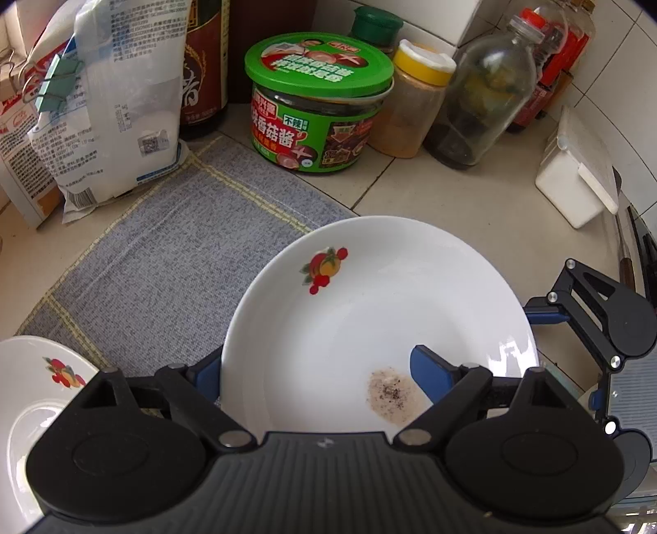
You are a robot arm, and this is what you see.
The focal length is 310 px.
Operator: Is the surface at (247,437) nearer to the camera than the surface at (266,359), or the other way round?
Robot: the surface at (247,437)
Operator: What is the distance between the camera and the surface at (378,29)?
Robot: 0.182 m
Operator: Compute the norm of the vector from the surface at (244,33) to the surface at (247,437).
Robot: 0.257 m
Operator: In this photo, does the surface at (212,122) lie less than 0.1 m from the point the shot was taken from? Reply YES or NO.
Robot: NO
